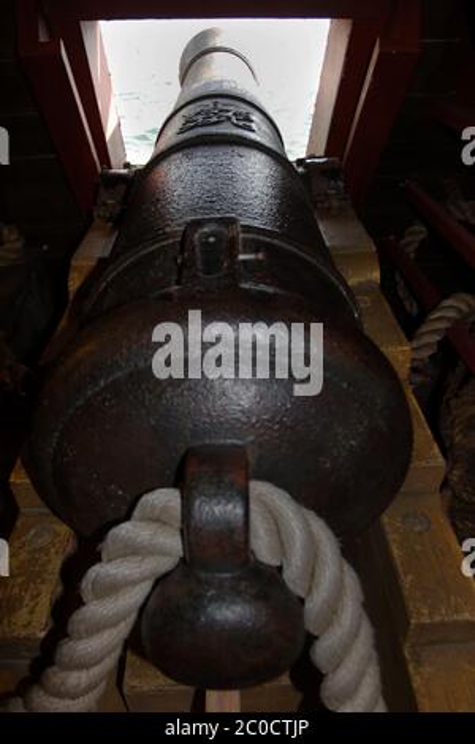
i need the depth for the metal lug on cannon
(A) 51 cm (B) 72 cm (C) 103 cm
C

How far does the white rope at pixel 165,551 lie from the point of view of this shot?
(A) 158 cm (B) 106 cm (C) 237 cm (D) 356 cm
B

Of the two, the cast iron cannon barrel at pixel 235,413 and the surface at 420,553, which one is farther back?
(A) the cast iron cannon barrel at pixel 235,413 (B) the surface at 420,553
B

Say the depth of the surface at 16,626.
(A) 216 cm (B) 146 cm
B

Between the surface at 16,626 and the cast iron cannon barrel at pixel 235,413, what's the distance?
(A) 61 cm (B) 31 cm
A

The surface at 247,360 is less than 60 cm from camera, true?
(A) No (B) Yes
A

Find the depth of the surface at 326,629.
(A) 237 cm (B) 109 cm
B

